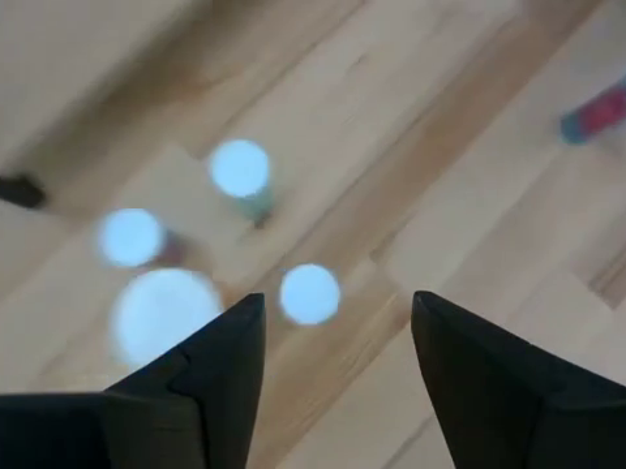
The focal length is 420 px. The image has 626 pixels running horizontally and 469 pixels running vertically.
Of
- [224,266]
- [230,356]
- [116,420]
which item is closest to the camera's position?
[116,420]

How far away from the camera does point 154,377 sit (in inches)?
2.44

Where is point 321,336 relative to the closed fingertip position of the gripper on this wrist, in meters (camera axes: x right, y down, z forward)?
(-0.002, 0.038, 0.130)

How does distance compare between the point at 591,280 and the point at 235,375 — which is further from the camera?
the point at 591,280

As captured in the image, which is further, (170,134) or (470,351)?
(170,134)

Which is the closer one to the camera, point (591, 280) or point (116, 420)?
point (116, 420)

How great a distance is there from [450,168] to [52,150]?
0.237 meters

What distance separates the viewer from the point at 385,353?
241 millimetres

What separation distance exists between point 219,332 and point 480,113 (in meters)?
0.241

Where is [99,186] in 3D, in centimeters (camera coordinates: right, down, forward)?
(-12.4, -2.8, 24.1)

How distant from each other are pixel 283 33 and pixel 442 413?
0.243m

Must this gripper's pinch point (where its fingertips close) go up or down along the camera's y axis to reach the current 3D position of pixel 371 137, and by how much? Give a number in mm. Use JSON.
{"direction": "up", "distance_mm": 79}

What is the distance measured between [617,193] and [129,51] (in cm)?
29.3

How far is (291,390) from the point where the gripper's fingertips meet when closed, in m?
0.143

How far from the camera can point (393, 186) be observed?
25.5 cm

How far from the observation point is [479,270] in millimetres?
251

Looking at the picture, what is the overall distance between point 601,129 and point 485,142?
6.5cm

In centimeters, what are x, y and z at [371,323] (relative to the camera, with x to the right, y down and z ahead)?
(3.3, 5.1, 24.3)

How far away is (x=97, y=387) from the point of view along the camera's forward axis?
22.6 cm

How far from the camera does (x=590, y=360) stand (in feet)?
0.815

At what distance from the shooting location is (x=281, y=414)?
23.1 cm

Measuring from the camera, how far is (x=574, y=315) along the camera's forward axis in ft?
0.825

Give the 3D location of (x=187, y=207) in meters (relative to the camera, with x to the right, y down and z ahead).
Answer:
(-0.073, -0.015, 0.244)

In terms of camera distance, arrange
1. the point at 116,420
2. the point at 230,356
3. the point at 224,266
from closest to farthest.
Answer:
the point at 116,420, the point at 230,356, the point at 224,266

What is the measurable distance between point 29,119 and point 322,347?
0.190 meters

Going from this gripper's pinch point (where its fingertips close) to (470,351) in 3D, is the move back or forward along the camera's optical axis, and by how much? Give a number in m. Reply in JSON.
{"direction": "back", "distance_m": 0.033}

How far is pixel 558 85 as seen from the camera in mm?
272
